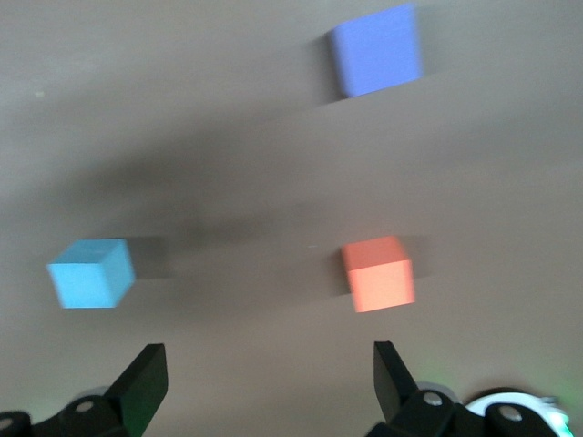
**How much space is there between your fingertips and the blue block at (92, 273)?
(A) 307mm
(B) 1456mm
(C) 669mm**
A

**Exercise: find the lateral displacement from the fingertips to the orange block at (377, 263).
(A) left by 105mm
(B) right by 105mm**
B

**Approach-axis distance from fingertips to the orange block at (377, 263), please.
(A) 389mm
(B) 680mm
(C) 223mm**
C

